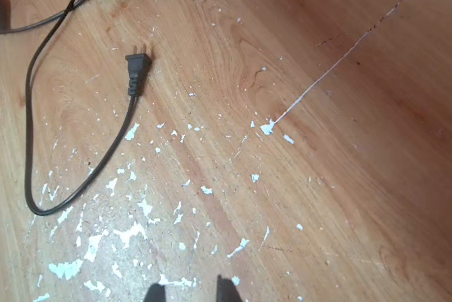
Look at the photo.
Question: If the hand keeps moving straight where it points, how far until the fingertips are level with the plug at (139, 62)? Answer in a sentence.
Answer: The along-axis distance from the fingertips to the plug at (139, 62) works out to 263 millimetres.

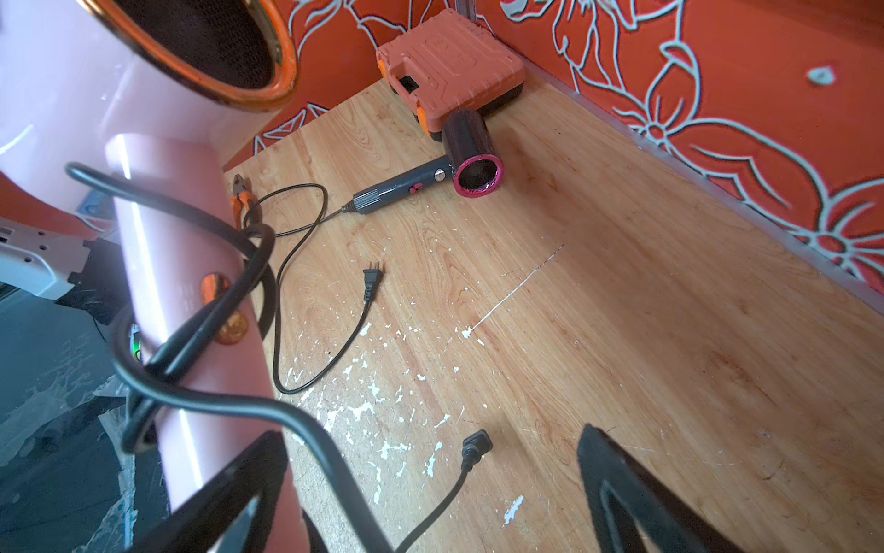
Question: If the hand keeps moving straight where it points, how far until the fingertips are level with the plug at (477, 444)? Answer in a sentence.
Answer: The along-axis distance from the fingertips to the plug at (477, 444) works out to 154 millimetres.

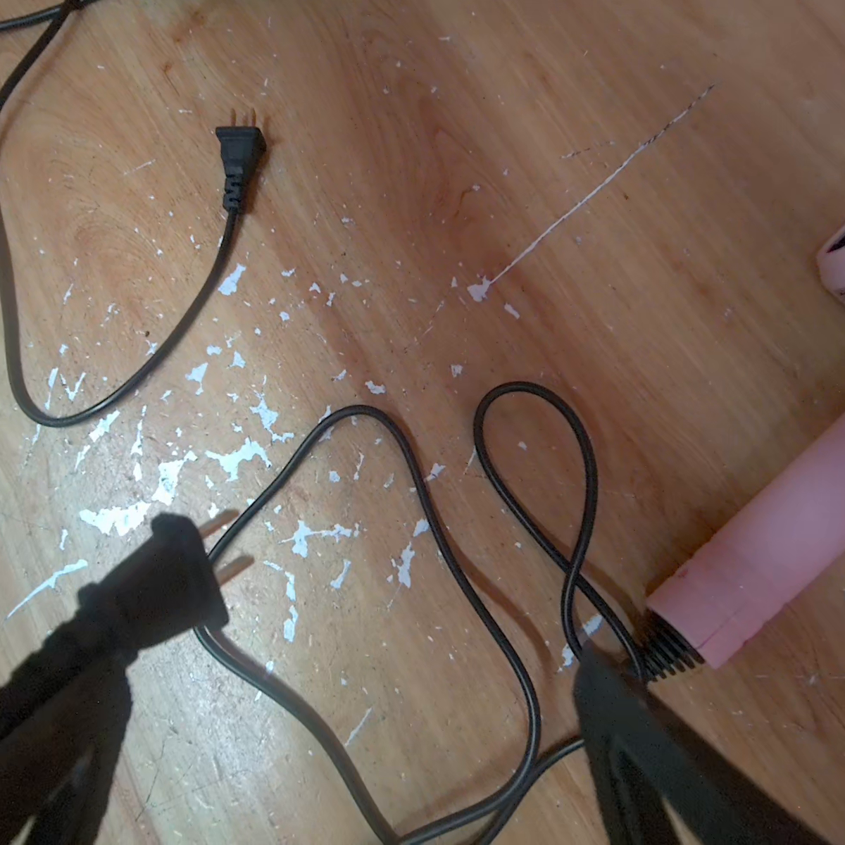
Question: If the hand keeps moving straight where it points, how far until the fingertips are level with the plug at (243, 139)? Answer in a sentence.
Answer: The along-axis distance from the fingertips to the plug at (243, 139) works out to 245 millimetres.

